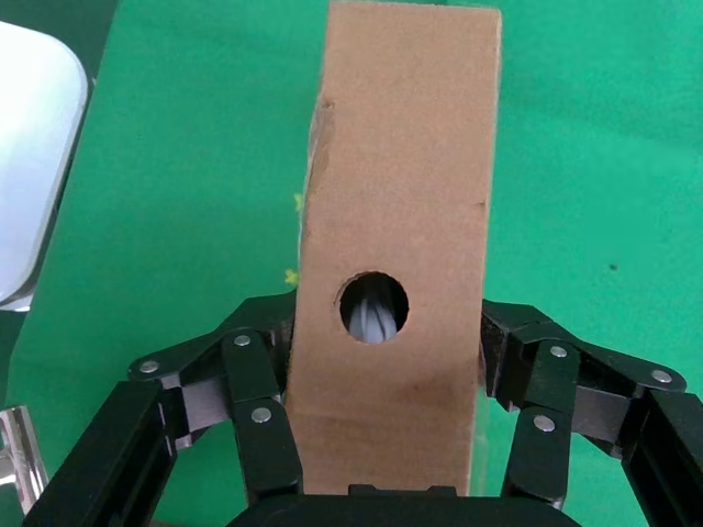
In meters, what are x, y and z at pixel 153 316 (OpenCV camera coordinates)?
(-0.148, 0.040, 0.355)

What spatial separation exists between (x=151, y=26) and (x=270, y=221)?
189mm

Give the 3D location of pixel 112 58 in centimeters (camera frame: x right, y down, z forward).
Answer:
(-19.1, -16.4, 38.1)

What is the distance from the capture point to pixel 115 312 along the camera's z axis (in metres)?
0.353

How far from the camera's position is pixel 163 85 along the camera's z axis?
38.0cm

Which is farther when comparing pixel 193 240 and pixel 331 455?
pixel 193 240

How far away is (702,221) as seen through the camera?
0.387m

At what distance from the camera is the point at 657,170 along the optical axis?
0.391m

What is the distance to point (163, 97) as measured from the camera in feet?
1.241

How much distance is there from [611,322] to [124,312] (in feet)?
1.221

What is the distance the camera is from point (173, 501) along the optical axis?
335mm

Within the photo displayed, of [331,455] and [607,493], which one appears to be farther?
[607,493]

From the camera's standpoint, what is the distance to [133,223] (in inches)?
14.30

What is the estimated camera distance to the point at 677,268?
1.249ft

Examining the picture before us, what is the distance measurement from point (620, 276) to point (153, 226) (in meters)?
0.366

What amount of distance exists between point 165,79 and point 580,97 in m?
0.339
